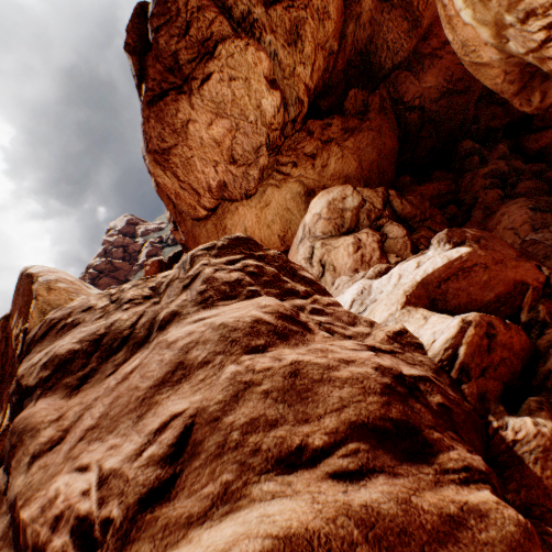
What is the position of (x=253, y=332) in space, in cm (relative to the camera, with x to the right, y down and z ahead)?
(-56, 149, 933)

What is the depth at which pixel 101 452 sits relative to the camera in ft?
24.6

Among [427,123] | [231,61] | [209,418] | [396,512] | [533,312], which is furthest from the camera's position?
[427,123]

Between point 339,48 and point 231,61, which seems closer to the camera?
point 231,61

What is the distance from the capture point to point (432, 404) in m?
8.01

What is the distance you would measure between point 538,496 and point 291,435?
20.9ft

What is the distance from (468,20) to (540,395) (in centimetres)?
1511

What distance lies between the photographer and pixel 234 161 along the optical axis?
29.2m

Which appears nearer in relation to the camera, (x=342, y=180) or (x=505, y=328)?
(x=505, y=328)

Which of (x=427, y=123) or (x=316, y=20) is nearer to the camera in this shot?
(x=316, y=20)

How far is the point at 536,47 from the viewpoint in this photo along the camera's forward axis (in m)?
12.0

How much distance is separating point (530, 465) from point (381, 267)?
412 inches

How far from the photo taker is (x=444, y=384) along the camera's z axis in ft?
30.0

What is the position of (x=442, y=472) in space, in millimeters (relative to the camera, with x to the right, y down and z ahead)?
(2979, 3494, 6011)

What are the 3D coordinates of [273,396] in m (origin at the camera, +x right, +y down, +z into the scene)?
(-0.03, 2.47, 7.25)

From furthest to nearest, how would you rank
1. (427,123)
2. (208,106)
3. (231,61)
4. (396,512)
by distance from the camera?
(427,123) → (208,106) → (231,61) → (396,512)

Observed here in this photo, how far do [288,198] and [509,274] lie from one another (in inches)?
866

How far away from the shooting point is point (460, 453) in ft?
20.8

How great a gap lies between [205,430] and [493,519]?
5.13 metres

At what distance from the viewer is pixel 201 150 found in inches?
1119

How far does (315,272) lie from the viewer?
78.0ft

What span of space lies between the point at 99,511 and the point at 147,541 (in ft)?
3.75

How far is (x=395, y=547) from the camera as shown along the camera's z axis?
190 inches
